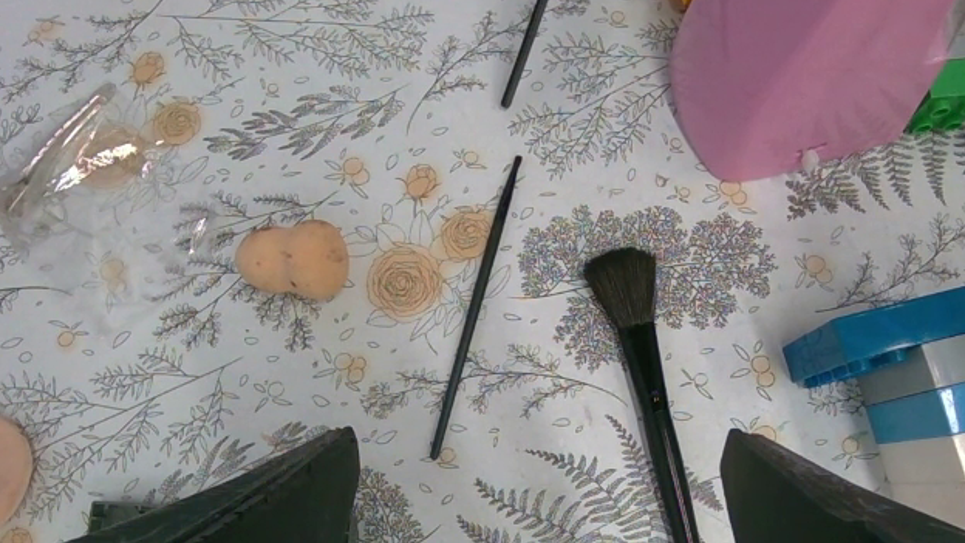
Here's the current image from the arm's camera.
Input: In which direction and by how much should the end effector translate sideways to align with the thin black pencil seen at [506, 194], in inches?
Output: 0.7 inches left or so.
Input: Is the green block sitting left or right of the fingertips?
Output: right
Input: What advance is still needed to bring the fingertips level with the thin black pencil seen at [506, 194], in inches?
Output: Around 8.4 inches to go.
Input: Measured only along the gripper's pointing direction, how far away from the fingertips is the green block, in inches?
Output: About 9.1 inches.
